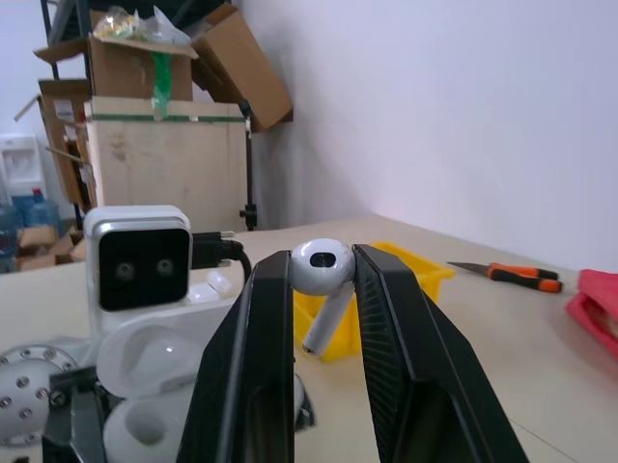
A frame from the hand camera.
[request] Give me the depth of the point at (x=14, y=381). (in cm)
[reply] 20.7
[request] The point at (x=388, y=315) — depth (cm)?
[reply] 6.8
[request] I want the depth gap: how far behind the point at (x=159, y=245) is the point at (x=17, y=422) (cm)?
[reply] 3.4
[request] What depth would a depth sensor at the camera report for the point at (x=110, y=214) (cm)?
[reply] 16.7
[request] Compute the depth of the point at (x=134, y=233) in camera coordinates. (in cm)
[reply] 16.3
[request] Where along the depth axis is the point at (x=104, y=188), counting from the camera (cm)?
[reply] 91.6
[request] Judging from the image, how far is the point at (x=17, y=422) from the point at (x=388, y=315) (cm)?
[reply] 23.7
